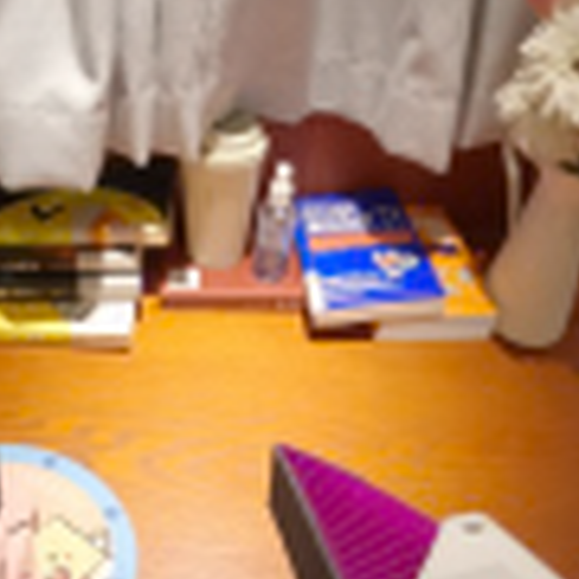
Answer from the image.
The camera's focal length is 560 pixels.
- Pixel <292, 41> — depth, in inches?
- It's about 20.3 inches away.
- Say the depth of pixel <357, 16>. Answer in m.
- 0.558 metres or so.
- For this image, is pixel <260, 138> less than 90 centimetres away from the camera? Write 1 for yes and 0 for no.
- 1
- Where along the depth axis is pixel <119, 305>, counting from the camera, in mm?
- About 556 millimetres from the camera.
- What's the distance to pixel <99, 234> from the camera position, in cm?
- I'd estimate 54.5 centimetres.
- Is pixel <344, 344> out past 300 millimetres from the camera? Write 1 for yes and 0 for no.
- 1
